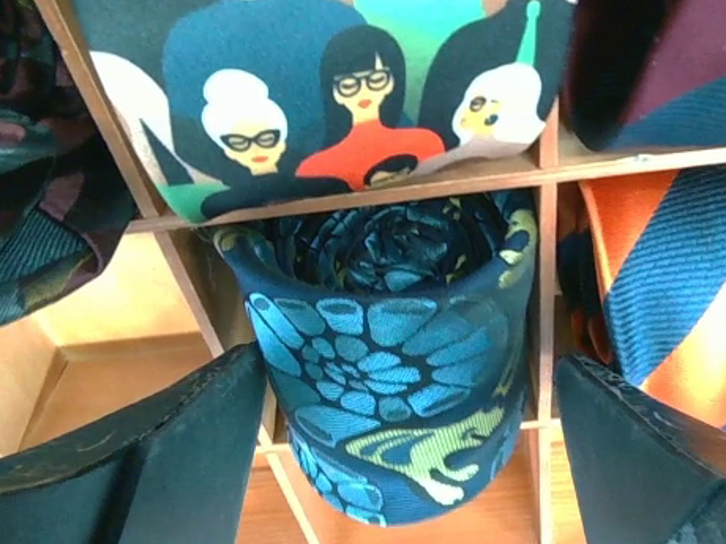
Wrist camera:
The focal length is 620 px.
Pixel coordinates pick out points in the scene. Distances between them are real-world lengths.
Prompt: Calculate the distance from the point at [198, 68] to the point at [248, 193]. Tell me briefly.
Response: roughly 3 centimeters

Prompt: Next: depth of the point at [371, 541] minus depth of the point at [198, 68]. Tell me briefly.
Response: Around 16 centimeters, I think.

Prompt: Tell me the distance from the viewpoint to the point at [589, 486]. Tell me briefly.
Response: Roughly 12 centimeters from the viewpoint.

